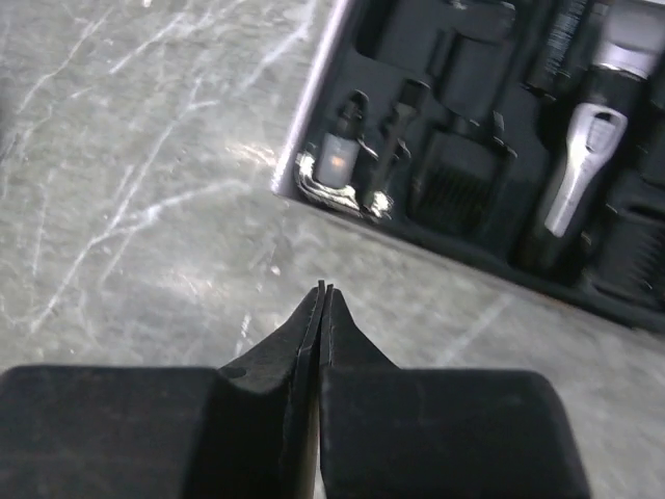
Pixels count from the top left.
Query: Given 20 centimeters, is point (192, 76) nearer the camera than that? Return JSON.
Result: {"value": false}
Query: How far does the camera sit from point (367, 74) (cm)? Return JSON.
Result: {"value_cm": 25.4}
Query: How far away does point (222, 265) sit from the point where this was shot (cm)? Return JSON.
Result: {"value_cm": 33.4}
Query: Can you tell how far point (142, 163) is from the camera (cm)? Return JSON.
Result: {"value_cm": 34.9}
